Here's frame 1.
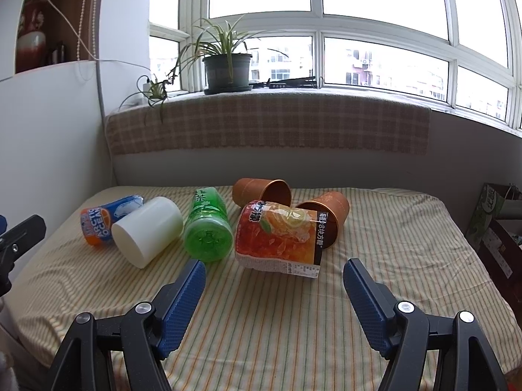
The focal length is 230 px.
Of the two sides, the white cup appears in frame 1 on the left.
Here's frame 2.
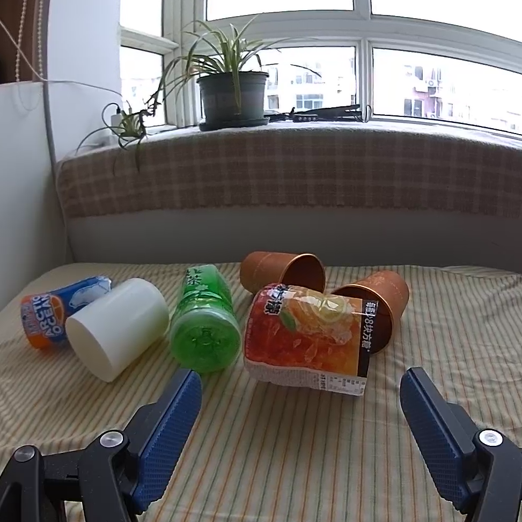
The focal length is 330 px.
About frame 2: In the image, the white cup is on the left.
